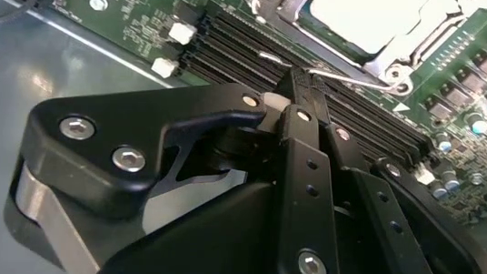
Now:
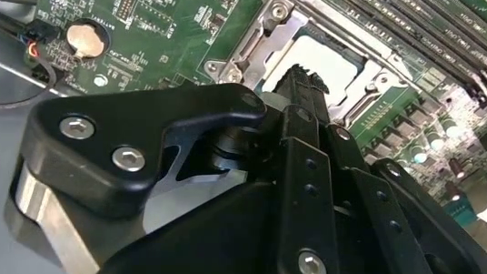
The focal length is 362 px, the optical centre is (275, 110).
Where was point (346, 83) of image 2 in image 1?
[422, 1]
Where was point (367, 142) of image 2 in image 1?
[435, 89]
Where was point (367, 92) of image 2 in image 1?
[447, 16]
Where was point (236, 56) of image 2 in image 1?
out of view
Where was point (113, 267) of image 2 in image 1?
on the gripper
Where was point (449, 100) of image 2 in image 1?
out of view
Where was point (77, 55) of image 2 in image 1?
out of view
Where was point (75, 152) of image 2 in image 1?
on the gripper
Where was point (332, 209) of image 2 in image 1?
on the gripper
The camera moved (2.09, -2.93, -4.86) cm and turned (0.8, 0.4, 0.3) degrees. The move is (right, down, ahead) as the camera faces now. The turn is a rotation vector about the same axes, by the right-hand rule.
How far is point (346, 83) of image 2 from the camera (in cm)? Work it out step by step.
Same point in image 1: (422, 1)
Lens distortion: small
With the camera's turn undone = (422, 1) rotated by (-0.8, -0.4, -0.3) degrees = (418, 6)
Disparity in y = 6 - 83 = -77 px
Pixels from centre = 6 - 110 = -104 px
Depth = (focal length * move down - pixels from centre * move ahead) / disparity = (362 * (-2.93) - (-104) * (-4.86)) / (-77) = (-1060.66 - 505.44) / (-77) = -1566.1 / (-77) = 20.3 cm
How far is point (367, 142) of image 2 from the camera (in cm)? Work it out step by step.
Same point in image 1: (435, 89)
Lens distortion: small
With the camera's turn undone = (435, 89) rotated by (-0.8, -0.4, -0.3) degrees = (432, 93)
Disparity in x = 432 - 367 = 65 px
Pixels from centre = 432 - 275 = 157 px
Depth = (focal length * move right - pixels from centre * move ahead) / disparity = (362 * 2.09 - 157 * (-4.86)) / 65 = (756.58 - (-763.02)) / 65 = 1519.6 / 65 = 23.4 cm
